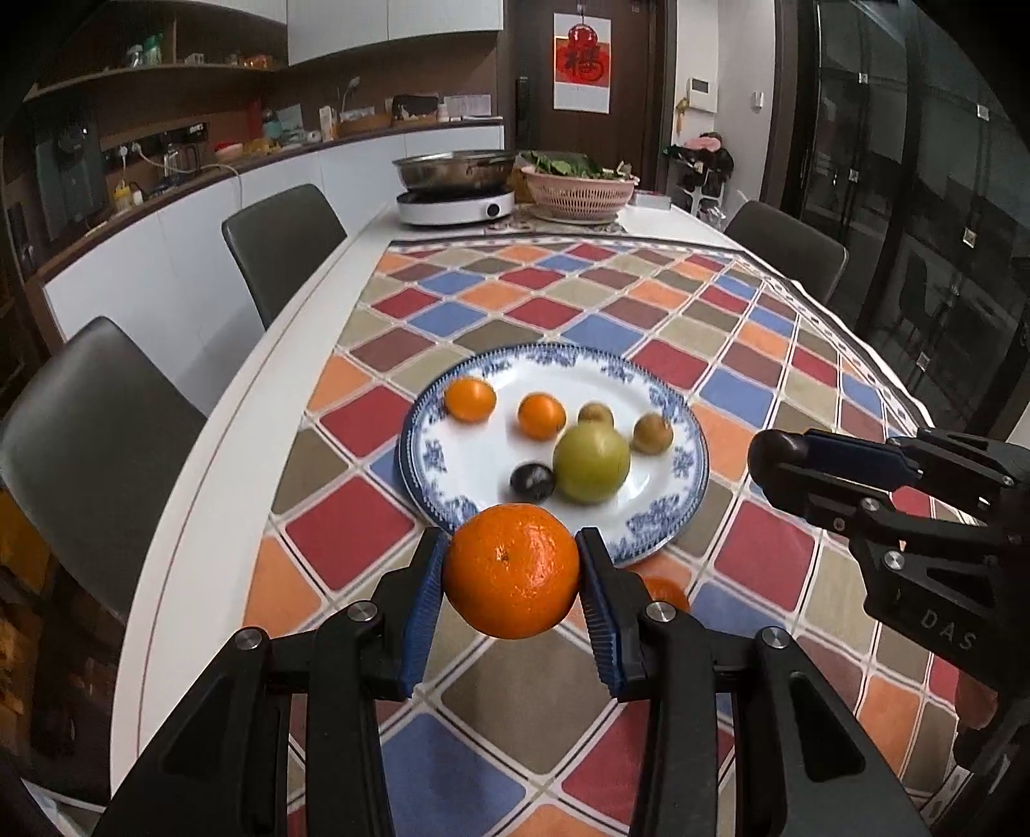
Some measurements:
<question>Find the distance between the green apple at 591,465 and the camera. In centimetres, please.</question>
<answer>22.3cm.</answer>
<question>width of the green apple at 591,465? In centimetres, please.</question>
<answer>4.7cm.</answer>
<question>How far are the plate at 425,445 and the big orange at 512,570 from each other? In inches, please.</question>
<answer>7.3in.</answer>
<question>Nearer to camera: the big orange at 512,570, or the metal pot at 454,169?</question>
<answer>The big orange.</answer>
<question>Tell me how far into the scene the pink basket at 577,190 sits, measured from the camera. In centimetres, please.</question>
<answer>63.0cm.</answer>
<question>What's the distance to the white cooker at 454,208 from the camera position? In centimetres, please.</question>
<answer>64.9cm.</answer>
